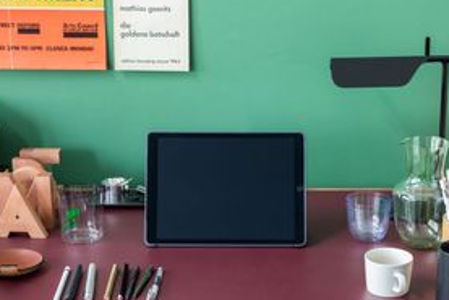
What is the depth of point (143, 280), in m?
1.749
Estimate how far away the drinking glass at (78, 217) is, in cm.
201.2
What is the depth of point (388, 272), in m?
1.680
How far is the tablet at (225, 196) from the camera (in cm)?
195.4
